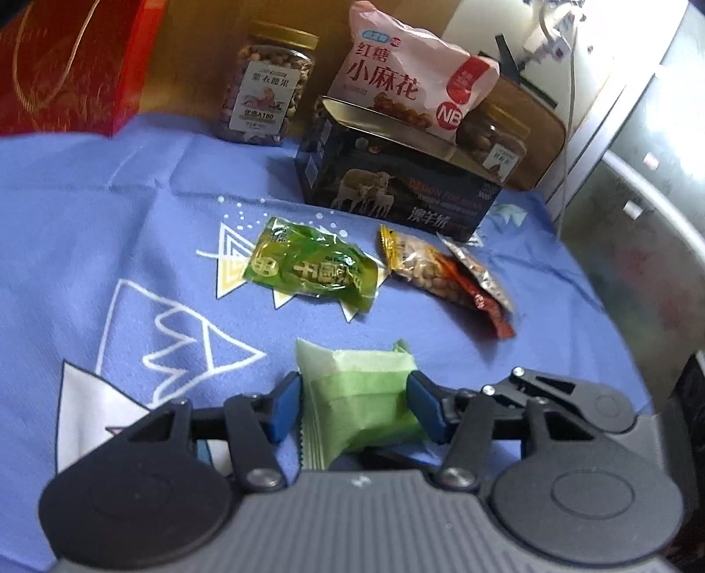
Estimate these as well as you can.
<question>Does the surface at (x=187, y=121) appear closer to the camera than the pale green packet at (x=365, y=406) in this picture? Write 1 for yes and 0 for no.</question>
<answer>0</answer>
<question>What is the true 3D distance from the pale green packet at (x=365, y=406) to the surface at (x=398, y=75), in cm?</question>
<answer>41.1 cm</answer>
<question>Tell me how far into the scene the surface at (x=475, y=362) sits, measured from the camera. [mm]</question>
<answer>236 mm</answer>
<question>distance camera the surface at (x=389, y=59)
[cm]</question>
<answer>34.2 cm</answer>
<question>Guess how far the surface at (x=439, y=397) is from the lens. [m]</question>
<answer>0.112 m</answer>
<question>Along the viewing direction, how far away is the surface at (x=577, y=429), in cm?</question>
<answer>7.4 cm</answer>
